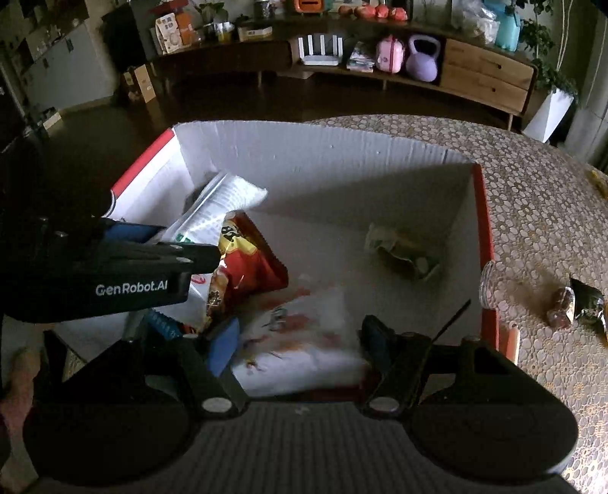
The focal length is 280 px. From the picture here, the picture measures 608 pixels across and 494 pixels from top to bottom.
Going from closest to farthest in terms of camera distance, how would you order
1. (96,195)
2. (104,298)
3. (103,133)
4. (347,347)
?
(104,298), (347,347), (96,195), (103,133)

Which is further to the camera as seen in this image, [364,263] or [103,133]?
[103,133]

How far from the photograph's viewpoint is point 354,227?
0.27 metres

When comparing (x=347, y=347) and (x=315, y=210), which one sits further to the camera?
(x=315, y=210)

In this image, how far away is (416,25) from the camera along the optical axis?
3.406 feet

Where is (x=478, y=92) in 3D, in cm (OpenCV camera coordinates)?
(92.8, -84.6, 109.6)

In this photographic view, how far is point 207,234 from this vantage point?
0.569 ft

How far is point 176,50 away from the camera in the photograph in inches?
60.29

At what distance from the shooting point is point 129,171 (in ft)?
0.67

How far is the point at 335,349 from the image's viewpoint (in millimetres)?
122

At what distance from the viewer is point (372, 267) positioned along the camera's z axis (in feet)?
0.82

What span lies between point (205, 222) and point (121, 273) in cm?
9.2

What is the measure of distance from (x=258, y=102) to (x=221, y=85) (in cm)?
51.1

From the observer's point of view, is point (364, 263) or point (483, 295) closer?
point (483, 295)

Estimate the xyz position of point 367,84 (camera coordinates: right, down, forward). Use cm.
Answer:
(41.1, -104.5, 150.4)

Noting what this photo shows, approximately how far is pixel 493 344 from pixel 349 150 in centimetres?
17.2

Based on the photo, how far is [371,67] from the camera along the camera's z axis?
1272 mm

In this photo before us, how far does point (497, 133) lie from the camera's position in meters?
0.38

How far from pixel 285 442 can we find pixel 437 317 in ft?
0.66

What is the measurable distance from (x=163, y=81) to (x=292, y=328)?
7.850 feet

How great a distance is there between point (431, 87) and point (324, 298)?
1.56 metres

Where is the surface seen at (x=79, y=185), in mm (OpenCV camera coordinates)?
(-1343, -417, 1307)

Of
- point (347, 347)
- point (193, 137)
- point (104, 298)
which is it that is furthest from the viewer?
point (193, 137)
